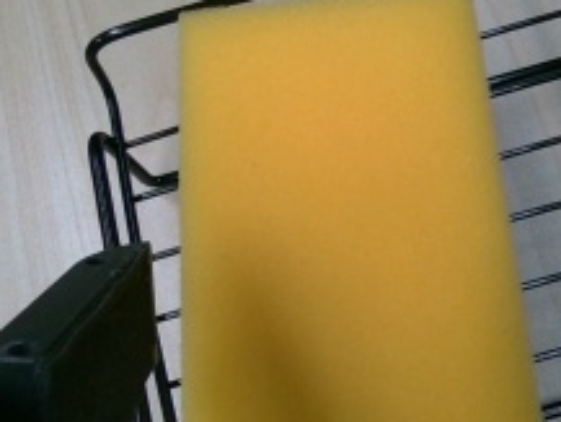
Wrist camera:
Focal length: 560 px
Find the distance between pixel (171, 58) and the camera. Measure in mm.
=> Approx. 213 millimetres
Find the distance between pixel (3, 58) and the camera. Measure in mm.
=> Approx. 226 millimetres
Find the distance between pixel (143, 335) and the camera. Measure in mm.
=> Approx. 86 millimetres
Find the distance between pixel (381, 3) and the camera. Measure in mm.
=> Approx. 129 millimetres
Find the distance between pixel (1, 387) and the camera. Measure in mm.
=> Approx. 63 millimetres
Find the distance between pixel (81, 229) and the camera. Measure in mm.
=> Approx. 200 millimetres
